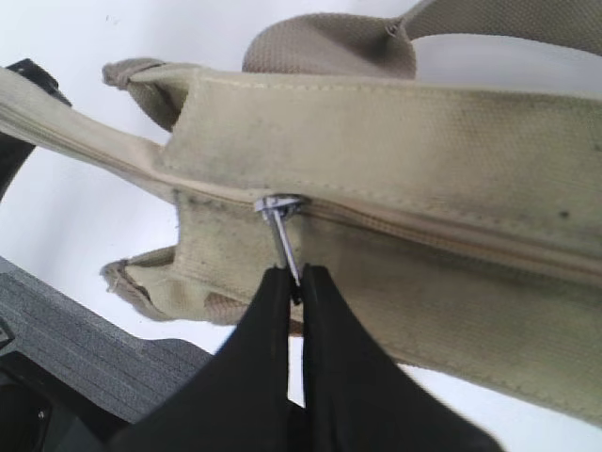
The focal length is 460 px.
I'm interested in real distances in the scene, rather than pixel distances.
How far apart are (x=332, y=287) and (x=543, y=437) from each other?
297 mm

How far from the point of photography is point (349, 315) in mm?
93

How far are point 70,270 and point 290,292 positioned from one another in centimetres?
44.8

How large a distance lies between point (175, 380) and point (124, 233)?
121.2 centimetres

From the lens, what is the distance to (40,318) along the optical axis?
1640 millimetres

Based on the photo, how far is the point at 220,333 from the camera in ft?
1.379

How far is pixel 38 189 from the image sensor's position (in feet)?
1.576

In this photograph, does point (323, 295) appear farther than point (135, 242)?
No

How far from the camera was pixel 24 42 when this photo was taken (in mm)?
454

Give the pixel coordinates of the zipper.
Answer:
(433, 231)

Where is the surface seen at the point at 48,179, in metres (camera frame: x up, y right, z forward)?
(0.030, -0.258, 0.472)

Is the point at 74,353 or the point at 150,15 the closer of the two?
the point at 150,15

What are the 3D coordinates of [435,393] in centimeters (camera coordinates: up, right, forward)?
(-13.6, 9.8, 34.3)

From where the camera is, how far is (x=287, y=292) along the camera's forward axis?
10.3 centimetres

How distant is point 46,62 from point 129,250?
0.197 m

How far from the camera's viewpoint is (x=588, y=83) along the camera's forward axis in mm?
278

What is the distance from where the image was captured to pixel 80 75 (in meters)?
0.432
